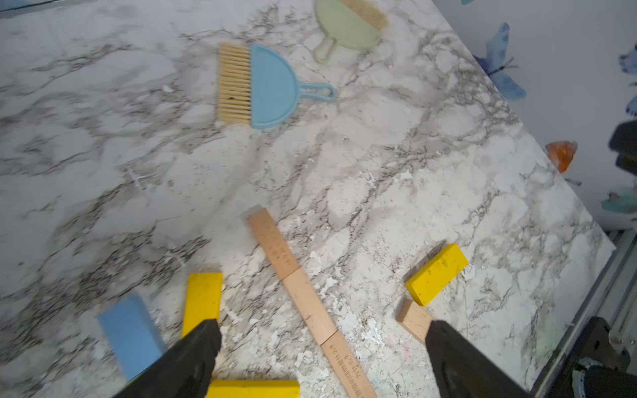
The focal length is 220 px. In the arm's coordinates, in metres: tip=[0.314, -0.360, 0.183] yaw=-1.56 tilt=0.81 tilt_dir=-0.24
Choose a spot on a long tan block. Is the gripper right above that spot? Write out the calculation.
Long tan block: at (321, 326)
Where the gripper would land: (284, 299)
Error right in the image ~ 0.039 m
Error up in the image ~ -0.025 m
Image right, in the arm's axes = (cos(yaw), sin(yaw)) = (cos(-1.56), sin(-1.56)) = (0.011, -1.000)
Image up, in the arm's axes = (-sin(yaw), cos(yaw)) = (1.000, 0.011)
Move = error right * image right + error up * image up = 0.039 * (0.011, -1.000) + (-0.025) * (1.000, 0.011) = (-0.025, -0.039) m
Goal = tip + move = (0.314, -0.360) + (-0.025, -0.039) = (0.289, -0.399) m
Distance to move = sqrt((-0.025)**2 + (-0.039)**2) = 0.046 m
Lined up (within 0.02 m)? 0.046 >= 0.02, so no
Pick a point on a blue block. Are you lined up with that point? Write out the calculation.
Blue block: at (138, 346)
Where the gripper would land: (284, 299)
Error right in the image ~ -0.128 m
Error up in the image ~ -0.032 m
Image right, in the arm's axes = (cos(yaw), sin(yaw)) = (cos(-1.56), sin(-1.56)) = (0.011, -1.000)
Image up, in the arm's axes = (-sin(yaw), cos(yaw)) = (1.000, 0.011)
Move = error right * image right + error up * image up = -0.128 * (0.011, -1.000) + (-0.032) * (1.000, 0.011) = (-0.033, 0.128) m
Goal = tip + move = (0.314, -0.360) + (-0.033, 0.128) = (0.281, -0.232) m
Distance to move = sqrt((-0.033)**2 + 0.128**2) = 0.132 m
Lined up (within 0.02 m)? 0.132 >= 0.02, so no
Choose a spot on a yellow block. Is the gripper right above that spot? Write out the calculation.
Yellow block: at (445, 266)
Where the gripper would land: (284, 299)
Error right in the image ~ 0.202 m
Error up in the image ~ 0.034 m
Image right, in the arm's axes = (cos(yaw), sin(yaw)) = (cos(-1.56), sin(-1.56)) = (0.011, -1.000)
Image up, in the arm's axes = (-sin(yaw), cos(yaw)) = (1.000, 0.011)
Move = error right * image right + error up * image up = 0.202 * (0.011, -1.000) + 0.034 * (1.000, 0.011) = (0.036, -0.202) m
Goal = tip + move = (0.314, -0.360) + (0.036, -0.202) = (0.350, -0.562) m
Distance to move = sqrt(0.036**2 + (-0.202)**2) = 0.205 m
Lined up (within 0.02 m)? 0.205 >= 0.02, so no
